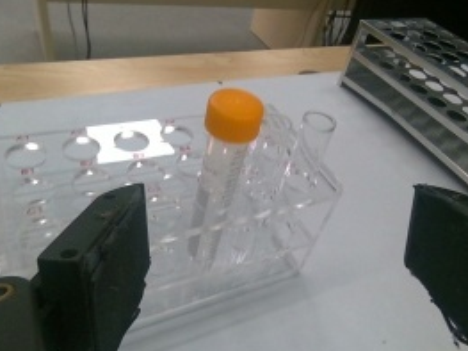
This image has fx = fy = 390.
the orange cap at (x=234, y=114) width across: 0.02 m
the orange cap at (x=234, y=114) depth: 0.14 m
